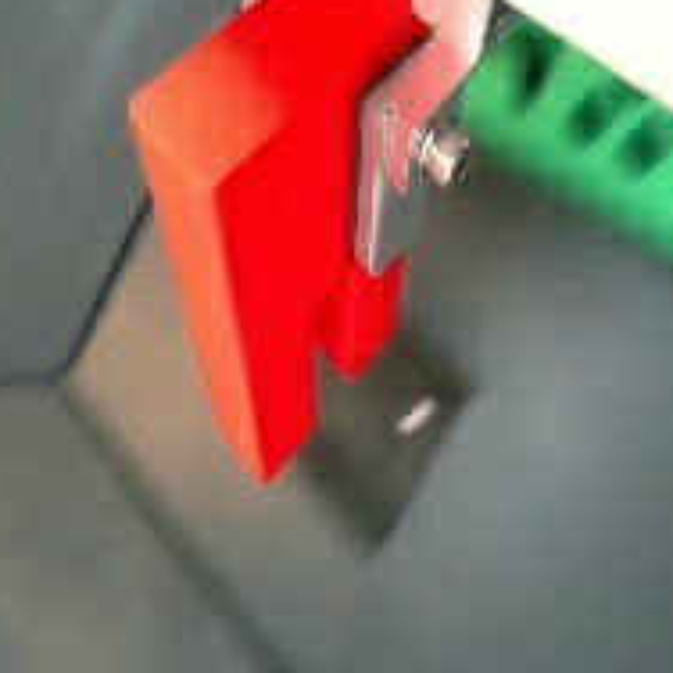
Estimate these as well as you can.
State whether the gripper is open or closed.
It appears open, with a gap between the red tips.
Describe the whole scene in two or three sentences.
A red, pronged part with a metal bracket and a bolt hangs over a smooth grey surface, where a small, pale, elongated object lies in a shadow. Part of a green piece with dark recesses shows at the upper right, beside a white area in the corner. Dark lines divide the grey surfaces on the left.
From the camera's point of view, is the point at <116, 463> or the point at pixel <603, 130> farther away? Reply in plain English.
In terms of distance to the camera, between the point at pixel <603, 130> and the point at <116, 463> the larger belongs to the point at <116, 463>.
